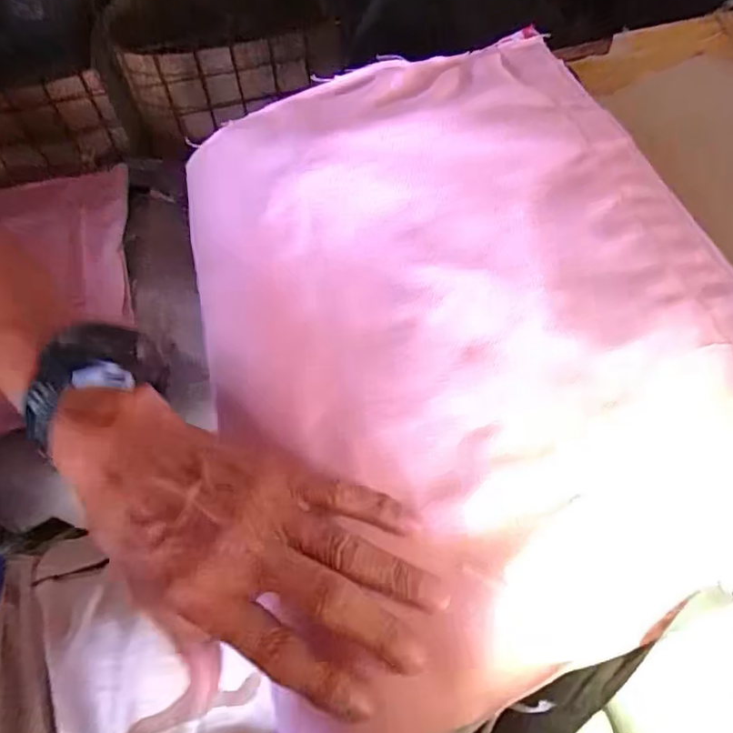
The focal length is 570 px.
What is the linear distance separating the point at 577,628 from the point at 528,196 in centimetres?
23.5

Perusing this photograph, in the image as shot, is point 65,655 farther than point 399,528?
Yes

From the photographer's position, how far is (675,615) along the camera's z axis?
25.0 cm

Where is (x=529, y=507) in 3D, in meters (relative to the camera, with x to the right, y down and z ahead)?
(0.077, 0.066, 0.271)

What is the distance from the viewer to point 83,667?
0.376 meters

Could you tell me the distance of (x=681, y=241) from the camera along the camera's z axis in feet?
1.057

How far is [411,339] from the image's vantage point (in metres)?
0.310

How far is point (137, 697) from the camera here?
381 millimetres

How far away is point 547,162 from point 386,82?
12.8cm

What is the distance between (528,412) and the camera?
0.290 m

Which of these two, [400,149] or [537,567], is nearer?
[537,567]

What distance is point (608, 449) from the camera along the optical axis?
280 millimetres

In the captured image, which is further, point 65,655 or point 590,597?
point 65,655

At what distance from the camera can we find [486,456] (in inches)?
11.07

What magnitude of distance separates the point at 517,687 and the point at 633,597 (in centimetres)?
6.5

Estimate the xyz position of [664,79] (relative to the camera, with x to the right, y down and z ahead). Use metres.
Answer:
(0.229, -0.222, 0.422)

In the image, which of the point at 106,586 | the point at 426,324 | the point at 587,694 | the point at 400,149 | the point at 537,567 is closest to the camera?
the point at 587,694

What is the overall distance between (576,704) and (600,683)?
1.4 cm

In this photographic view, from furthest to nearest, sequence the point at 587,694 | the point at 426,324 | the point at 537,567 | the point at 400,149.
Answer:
the point at 400,149
the point at 426,324
the point at 537,567
the point at 587,694

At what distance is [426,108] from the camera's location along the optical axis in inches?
14.29

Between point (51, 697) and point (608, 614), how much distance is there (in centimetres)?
33.9

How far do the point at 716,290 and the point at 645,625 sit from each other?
177 mm

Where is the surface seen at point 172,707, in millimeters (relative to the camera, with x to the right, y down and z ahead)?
(-128, 224, 390)
